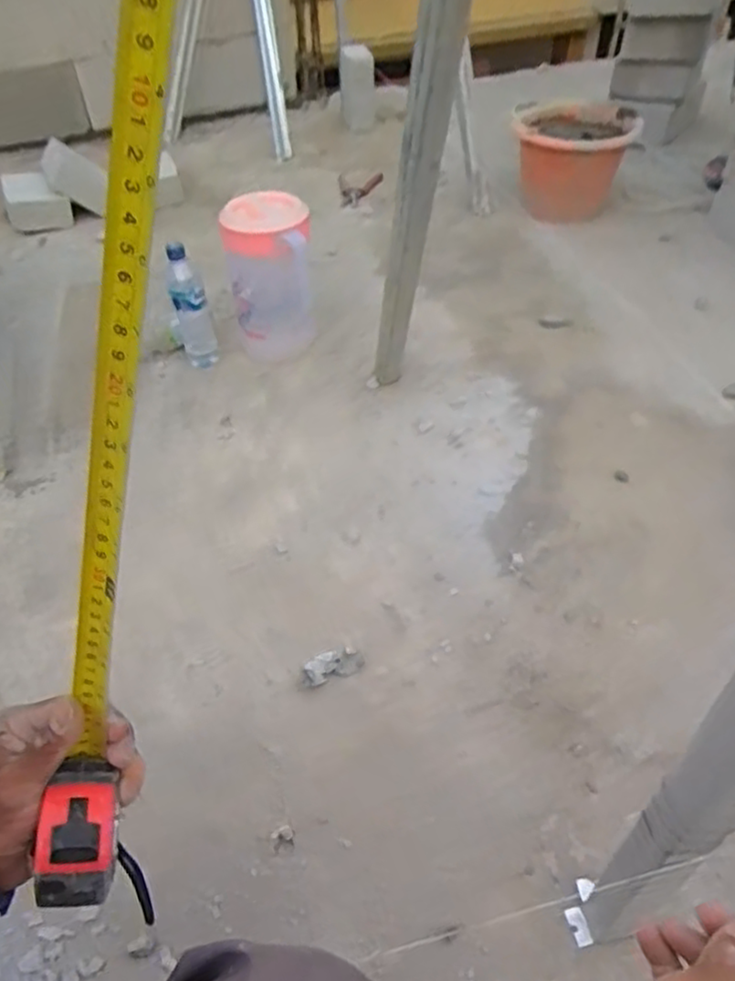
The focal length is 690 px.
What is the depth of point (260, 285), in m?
1.197
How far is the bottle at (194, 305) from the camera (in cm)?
126.3
